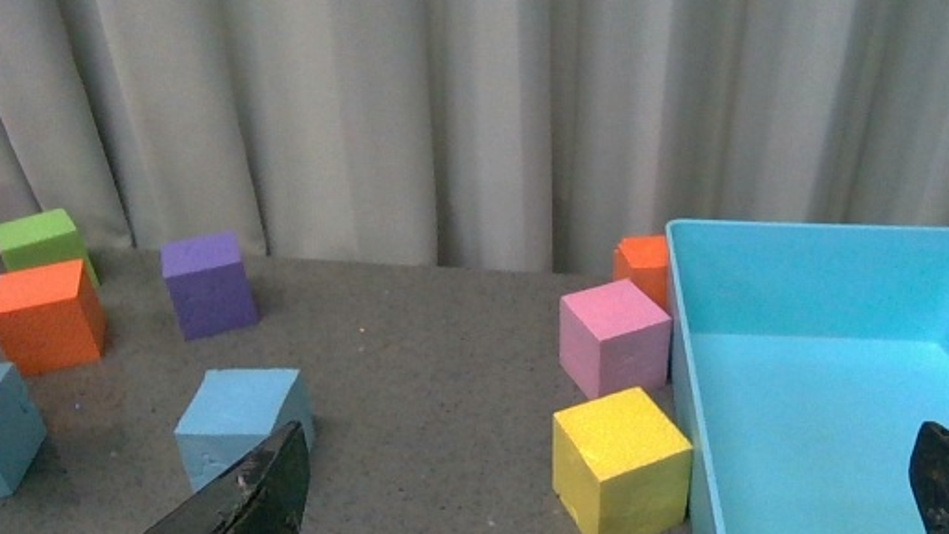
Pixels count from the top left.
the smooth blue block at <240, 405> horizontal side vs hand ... Left
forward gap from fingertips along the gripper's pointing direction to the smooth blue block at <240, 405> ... 26.3 centimeters
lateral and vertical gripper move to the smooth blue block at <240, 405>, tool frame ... Left: 18.4 centimeters, then down: 21.5 centimeters
